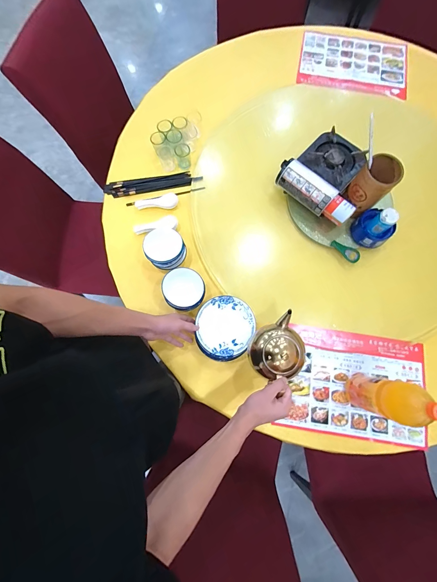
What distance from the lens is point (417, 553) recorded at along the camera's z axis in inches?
27.76

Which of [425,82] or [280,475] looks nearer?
[425,82]

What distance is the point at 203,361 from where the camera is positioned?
748mm

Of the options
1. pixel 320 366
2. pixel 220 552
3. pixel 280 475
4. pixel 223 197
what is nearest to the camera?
pixel 220 552

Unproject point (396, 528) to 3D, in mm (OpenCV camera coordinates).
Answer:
(540, 721, 782)

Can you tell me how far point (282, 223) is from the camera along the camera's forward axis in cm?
85.1

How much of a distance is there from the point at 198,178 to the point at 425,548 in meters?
1.27

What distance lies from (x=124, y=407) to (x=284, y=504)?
1.34 m

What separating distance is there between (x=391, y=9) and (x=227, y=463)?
6.807ft

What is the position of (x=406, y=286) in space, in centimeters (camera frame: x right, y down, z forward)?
(58.2, -1.3, 79.7)

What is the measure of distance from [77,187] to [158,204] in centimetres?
131.7

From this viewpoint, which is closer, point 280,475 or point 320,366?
point 320,366

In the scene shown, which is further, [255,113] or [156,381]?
[255,113]

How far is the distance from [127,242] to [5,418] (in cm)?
60.2

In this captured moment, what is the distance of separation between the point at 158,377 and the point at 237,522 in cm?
43.5

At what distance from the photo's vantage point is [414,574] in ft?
2.20

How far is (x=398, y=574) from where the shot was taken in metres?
0.69

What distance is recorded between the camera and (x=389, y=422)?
0.72 meters

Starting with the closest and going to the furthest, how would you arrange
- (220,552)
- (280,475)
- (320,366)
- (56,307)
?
(56,307)
(220,552)
(320,366)
(280,475)

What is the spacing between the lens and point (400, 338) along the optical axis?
75.8 centimetres

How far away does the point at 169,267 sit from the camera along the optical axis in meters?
0.75

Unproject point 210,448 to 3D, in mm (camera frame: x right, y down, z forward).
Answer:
(-15, 296, 483)

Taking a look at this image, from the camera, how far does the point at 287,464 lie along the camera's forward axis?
1342mm
